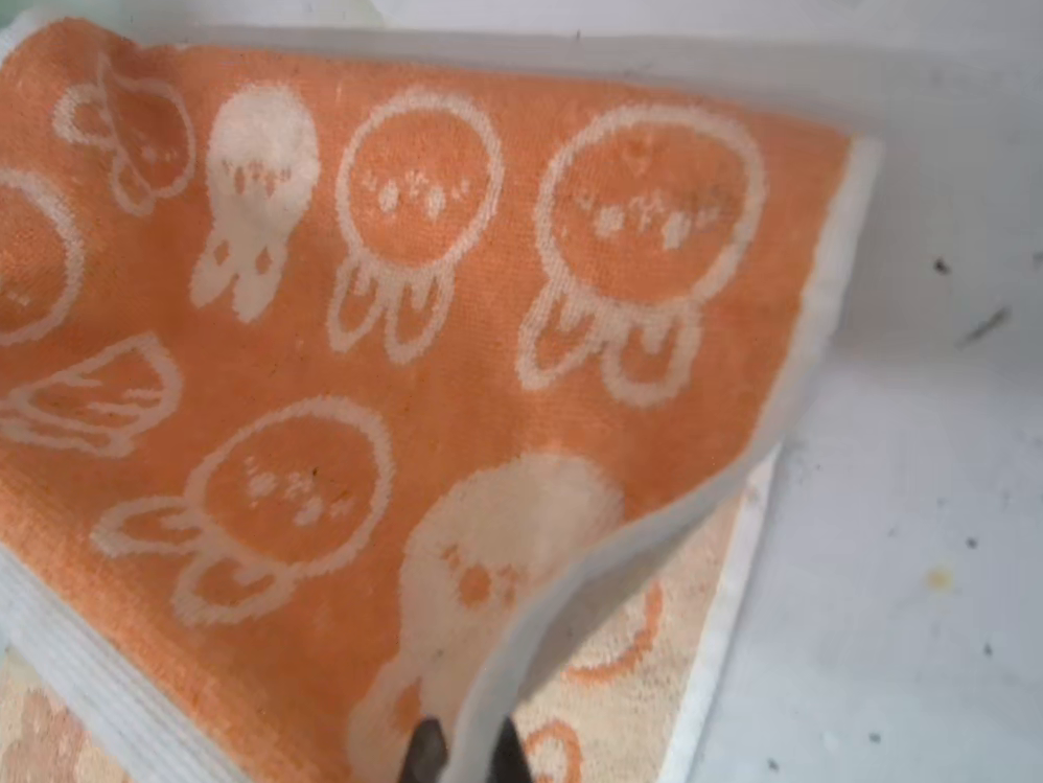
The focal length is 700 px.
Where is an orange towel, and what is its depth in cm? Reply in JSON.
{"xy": [300, 362], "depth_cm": 18.7}
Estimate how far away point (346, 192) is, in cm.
19.5
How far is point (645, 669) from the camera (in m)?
0.18
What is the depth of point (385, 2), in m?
0.21
